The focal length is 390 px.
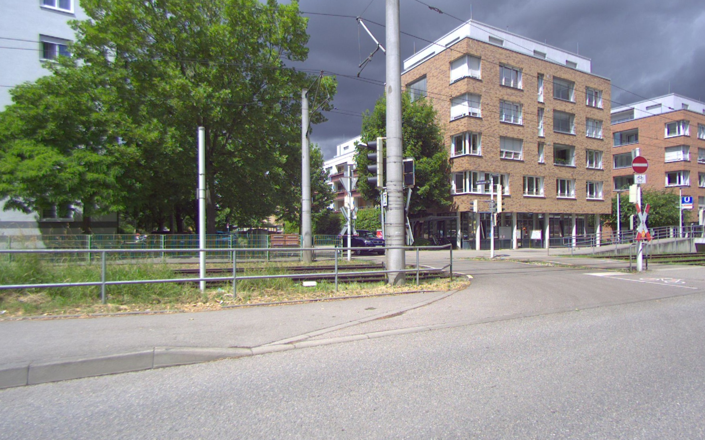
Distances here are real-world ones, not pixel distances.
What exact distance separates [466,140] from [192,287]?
25.5 metres

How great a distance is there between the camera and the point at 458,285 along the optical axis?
892 cm

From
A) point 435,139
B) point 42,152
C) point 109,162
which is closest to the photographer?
point 42,152

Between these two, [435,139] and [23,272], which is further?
[435,139]

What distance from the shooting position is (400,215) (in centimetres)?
898

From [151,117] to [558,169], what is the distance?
3160 centimetres

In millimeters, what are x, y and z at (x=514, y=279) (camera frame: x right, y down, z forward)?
(4235, 1505, 10206)

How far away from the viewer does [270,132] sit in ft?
60.4

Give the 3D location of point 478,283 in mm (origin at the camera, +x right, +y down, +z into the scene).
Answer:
(2998, 1469, 9319)

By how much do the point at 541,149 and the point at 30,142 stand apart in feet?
110

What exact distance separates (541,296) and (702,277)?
7.05 metres

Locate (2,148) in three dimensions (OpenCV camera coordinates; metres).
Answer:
(-14.80, -2.93, 16.79)

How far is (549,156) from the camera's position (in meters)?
33.3

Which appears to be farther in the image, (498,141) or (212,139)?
(498,141)

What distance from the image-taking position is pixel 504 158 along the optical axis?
101ft

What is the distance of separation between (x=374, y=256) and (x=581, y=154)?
2672 centimetres

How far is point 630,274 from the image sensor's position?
37.9ft

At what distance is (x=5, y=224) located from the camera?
1988 cm

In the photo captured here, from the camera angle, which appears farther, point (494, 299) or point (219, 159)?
point (219, 159)

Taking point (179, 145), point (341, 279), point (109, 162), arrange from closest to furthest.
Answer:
point (341, 279), point (109, 162), point (179, 145)

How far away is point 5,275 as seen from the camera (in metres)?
6.54

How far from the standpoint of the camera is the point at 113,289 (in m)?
6.99

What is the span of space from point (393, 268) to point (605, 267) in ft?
29.9
